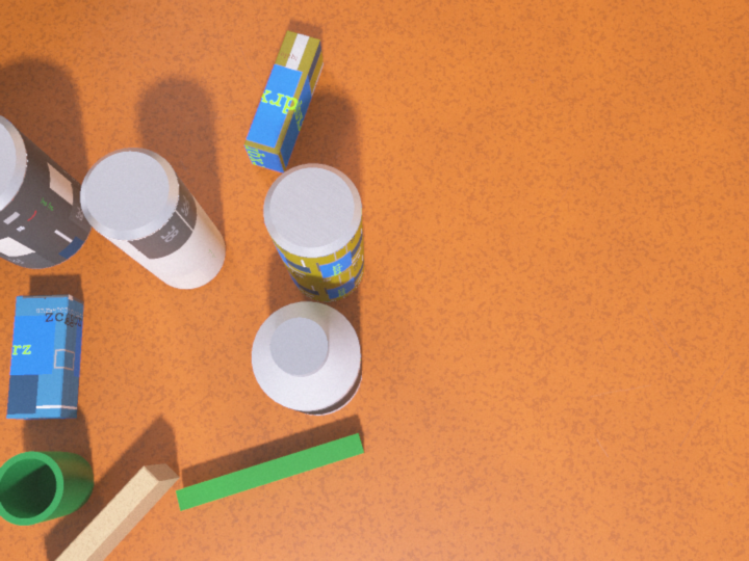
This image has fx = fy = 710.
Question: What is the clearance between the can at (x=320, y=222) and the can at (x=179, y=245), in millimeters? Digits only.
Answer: 47

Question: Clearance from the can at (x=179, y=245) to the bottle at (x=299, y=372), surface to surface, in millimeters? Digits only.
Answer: 67

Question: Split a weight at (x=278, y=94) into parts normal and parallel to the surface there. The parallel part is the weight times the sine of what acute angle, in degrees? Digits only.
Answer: 0

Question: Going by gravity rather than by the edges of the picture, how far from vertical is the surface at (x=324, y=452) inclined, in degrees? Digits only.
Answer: 90

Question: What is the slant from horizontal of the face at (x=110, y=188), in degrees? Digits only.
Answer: 0

